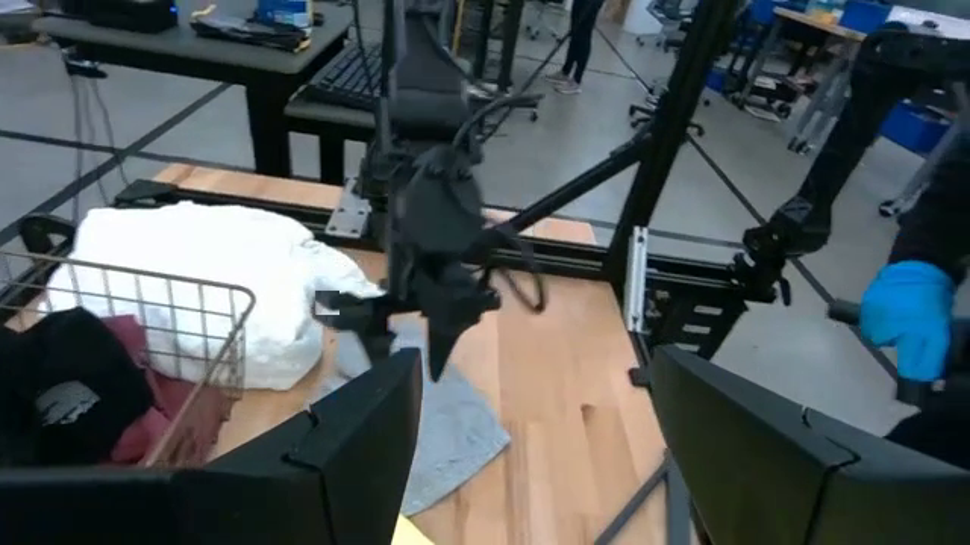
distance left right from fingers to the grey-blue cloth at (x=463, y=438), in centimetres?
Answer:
left by 3.7 centimetres
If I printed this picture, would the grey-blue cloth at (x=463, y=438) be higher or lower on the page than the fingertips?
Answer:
lower
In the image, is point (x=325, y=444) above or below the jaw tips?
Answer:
below
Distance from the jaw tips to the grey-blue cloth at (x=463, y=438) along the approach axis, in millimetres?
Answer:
314 millimetres
